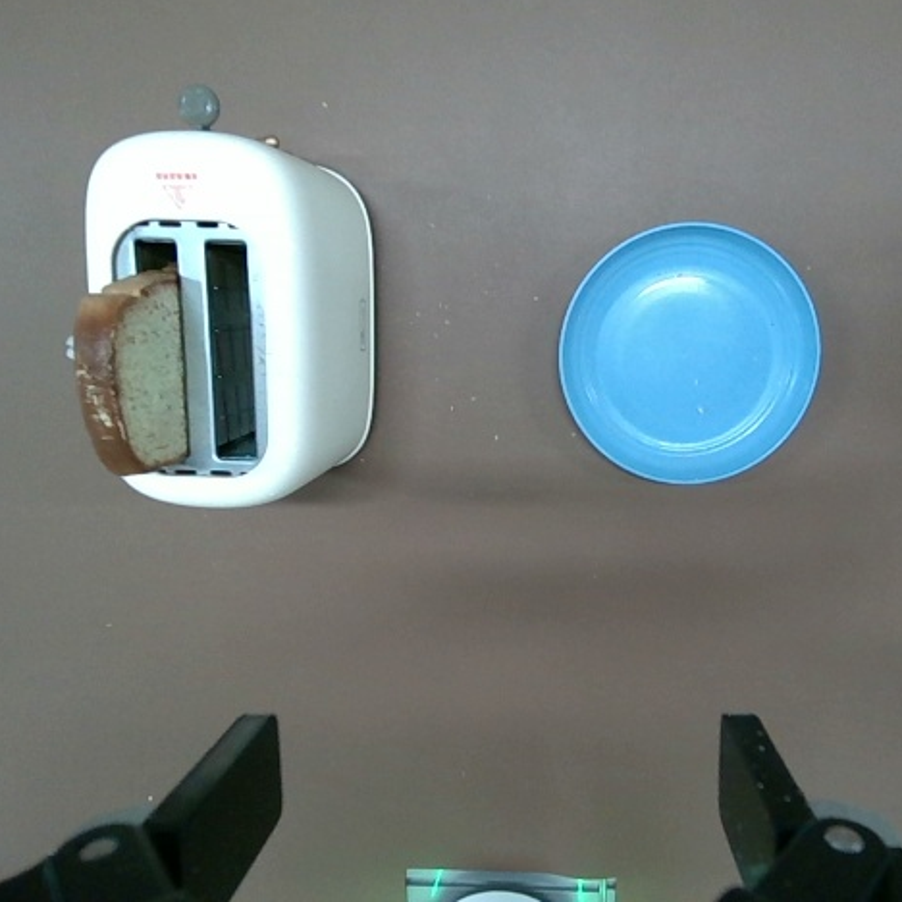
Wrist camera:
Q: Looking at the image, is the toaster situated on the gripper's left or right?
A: left
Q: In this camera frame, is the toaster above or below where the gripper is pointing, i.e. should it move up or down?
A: up
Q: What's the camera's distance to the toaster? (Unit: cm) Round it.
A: 44
